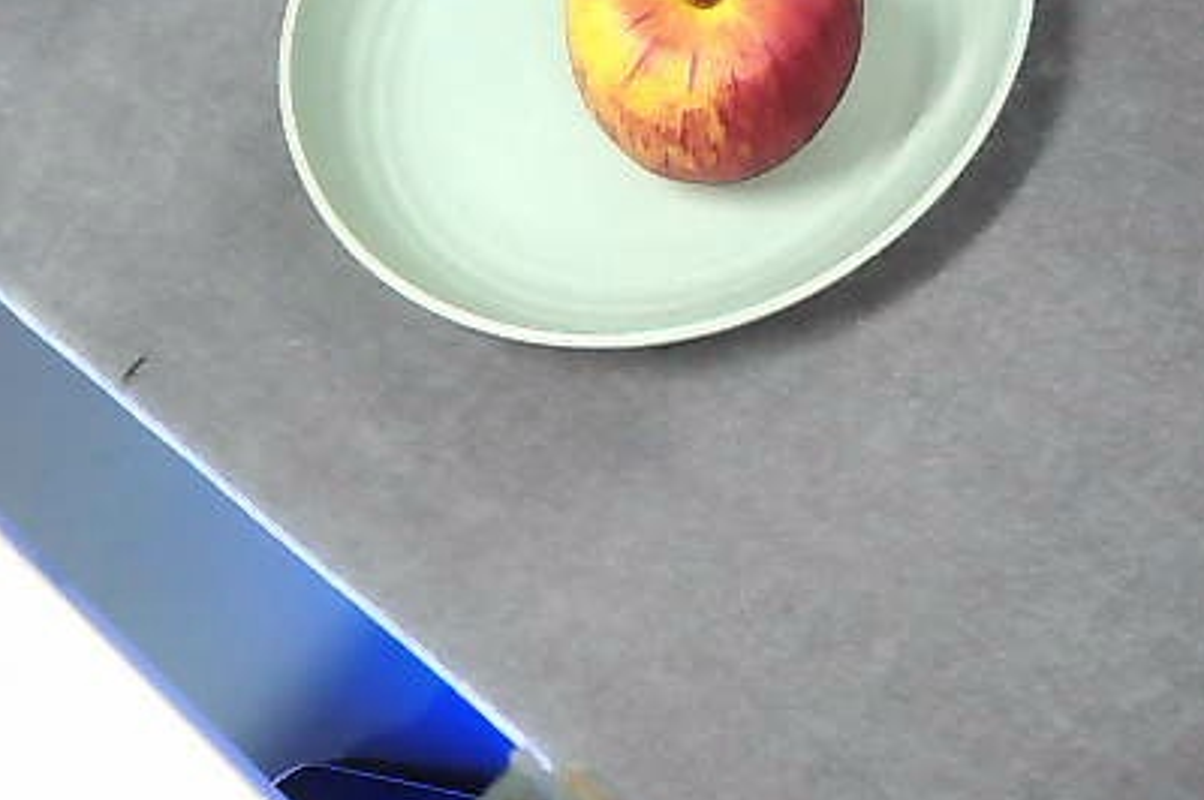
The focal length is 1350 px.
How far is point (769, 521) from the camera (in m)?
0.333
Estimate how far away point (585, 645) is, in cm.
33.4
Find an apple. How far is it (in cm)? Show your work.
Position in the image: (711, 16)
Opposite edges: (567, 15), (862, 15)
Size in the image = 862 - 567 = 295 px
Real size ≈ 6.8 cm
Depth = focal length × real size / size in the image = 1350 × 6.8 / 295 = 31.1 cm
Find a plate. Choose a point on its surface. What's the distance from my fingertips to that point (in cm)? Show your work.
Where the fingertips would meet: at (546, 798), depth ≈ 13.4 cm
Plate: at (468, 154), depth ≈ 38.7 cm
Forward = object depth - fingertip depth = 38.7 - 13.4 = 25.3 cm
Right of the fingertips ≈ -2.3 cm
Down from the fingertips ≈ -13.5 cm
Straight-line distance = √(forward² + right² + down²) = √(25.3² + (-2.3)² + (-13.5)²) = 28.8 cm
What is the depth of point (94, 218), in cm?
40.9
